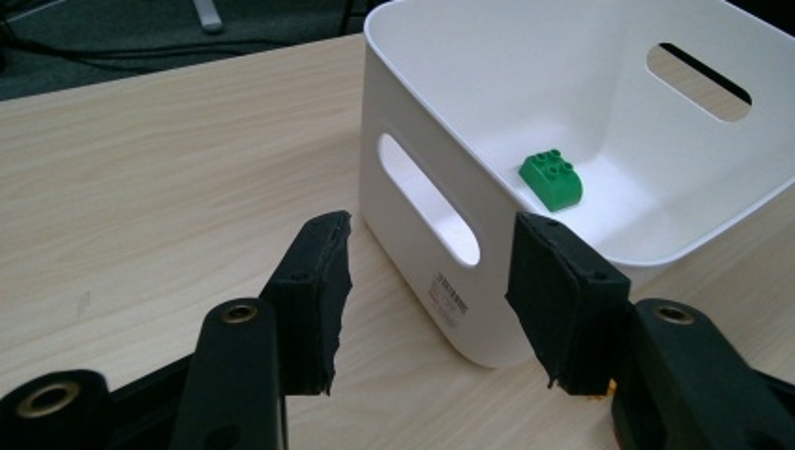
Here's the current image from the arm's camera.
Along its longest axis, how long is the green brick at x=550, y=179, in cm?
approx. 5.5 centimetres
Measure the width of the green brick at x=550, y=179 from the image. Give it in cm.
approx. 3.6 centimetres
The green brick at x=550, y=179 — depth, in cm?
approx. 33.6 centimetres
